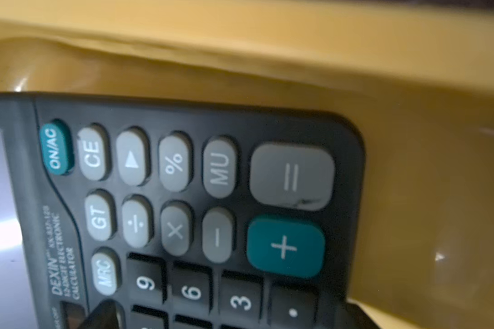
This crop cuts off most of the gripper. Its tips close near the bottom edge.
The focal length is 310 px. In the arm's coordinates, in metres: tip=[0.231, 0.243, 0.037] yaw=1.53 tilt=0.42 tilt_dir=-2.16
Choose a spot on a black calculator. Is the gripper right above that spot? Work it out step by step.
Black calculator: at (173, 231)
Spot straight below the gripper: (231, 309)
Gap right in the picture ≈ -0.020 m
Gap up in the picture ≈ 0.023 m
Picture right, in the arm's axes = (cos(yaw), sin(yaw)) = (cos(1.53), sin(1.53)) = (0.041, 0.999)
Picture up, in the arm's axes = (-sin(yaw), cos(yaw)) = (-0.999, 0.041)
Move = gap right × picture right + gap up × picture up = -0.020 × (0.041, 0.999) + 0.023 × (-0.999, 0.041) = (-0.024, -0.019) m
Target = tip + move = (0.231, 0.243) + (-0.024, -0.019) = (0.207, 0.224) m
Distance to move = √((-0.024)² + (-0.019)²) = 0.031 m
Lined up (within 0.02 m)? 0.031 ≥ 0.02, so no
